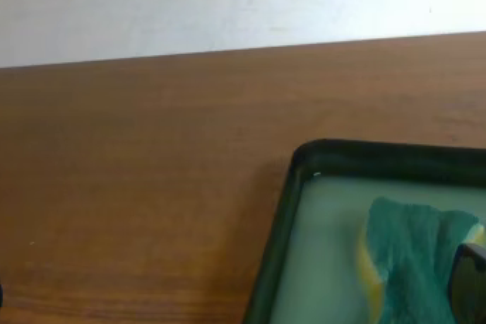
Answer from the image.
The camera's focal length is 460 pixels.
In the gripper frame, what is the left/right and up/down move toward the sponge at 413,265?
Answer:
It's 10 cm to the right and 12 cm down in the gripper's frame.
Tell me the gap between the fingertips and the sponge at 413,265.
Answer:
I'd put it at 20 cm.
